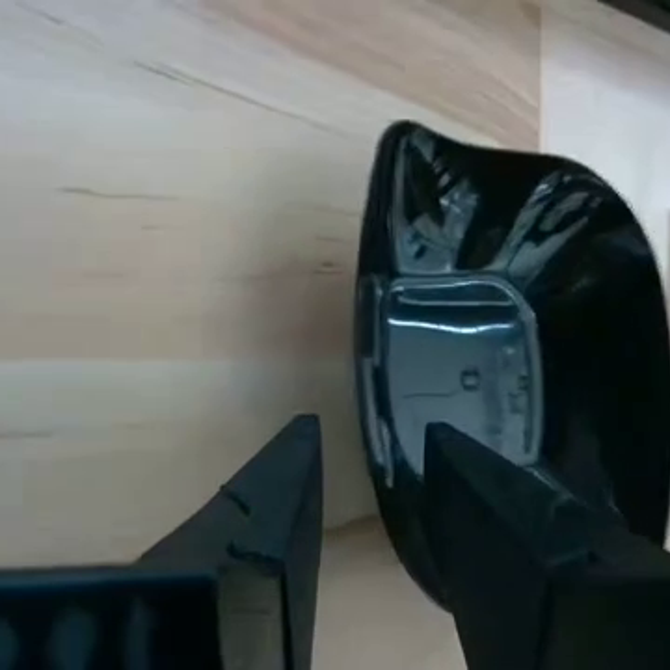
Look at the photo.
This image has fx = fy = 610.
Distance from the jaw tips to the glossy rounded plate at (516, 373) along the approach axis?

0.6 inches

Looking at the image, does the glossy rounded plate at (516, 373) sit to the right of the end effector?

yes

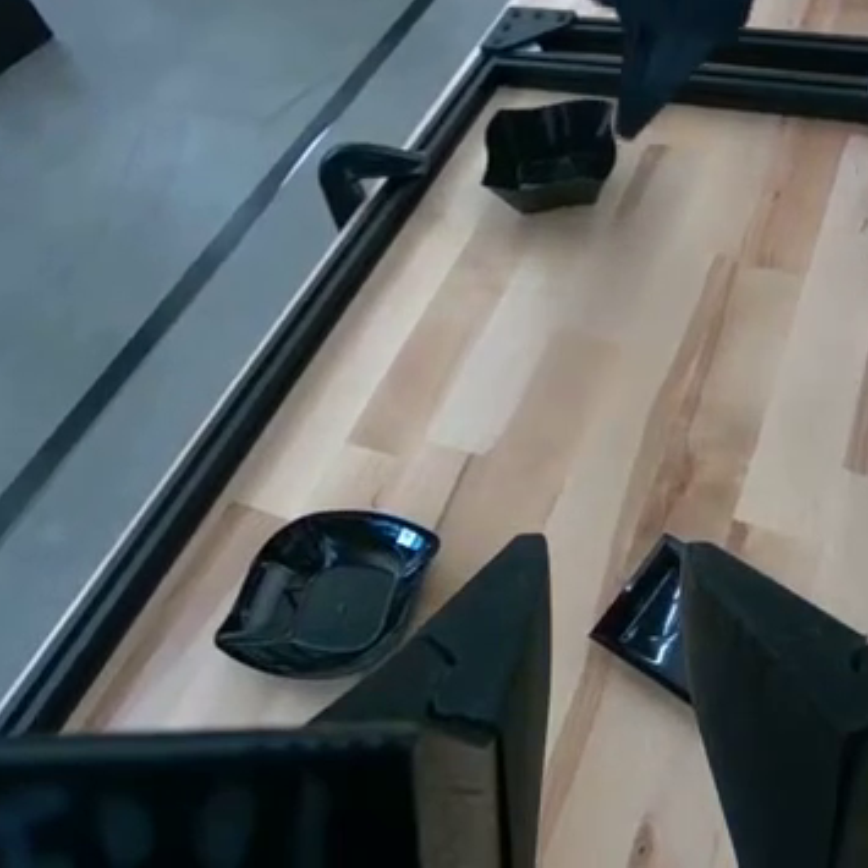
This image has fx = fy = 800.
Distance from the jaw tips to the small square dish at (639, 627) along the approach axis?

8.2 inches

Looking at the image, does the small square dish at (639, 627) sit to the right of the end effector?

yes

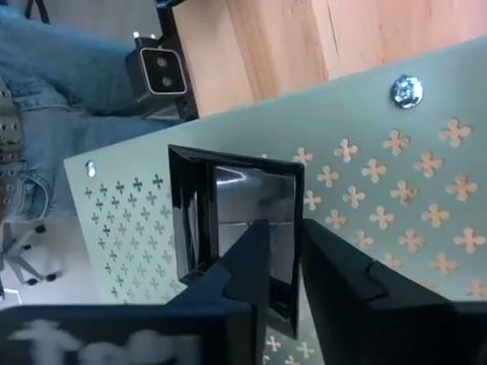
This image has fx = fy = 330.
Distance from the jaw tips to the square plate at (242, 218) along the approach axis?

0.6 inches

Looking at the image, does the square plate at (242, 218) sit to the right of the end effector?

no

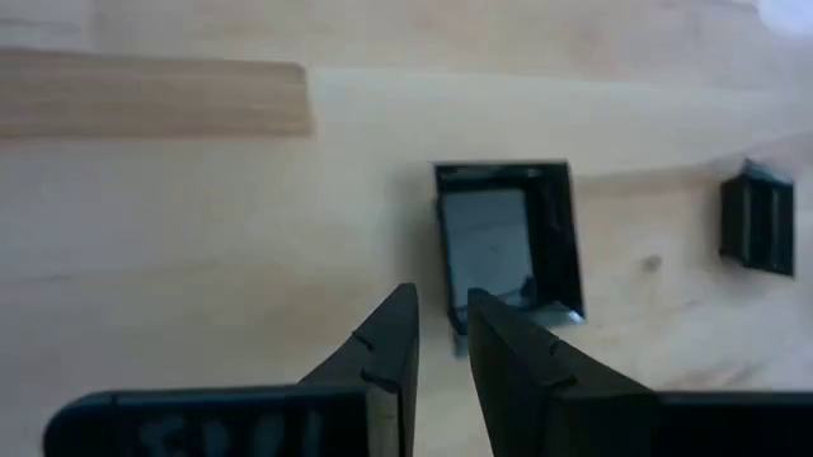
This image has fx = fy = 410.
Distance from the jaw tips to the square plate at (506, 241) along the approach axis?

2.0 inches

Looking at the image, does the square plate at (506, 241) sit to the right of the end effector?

yes

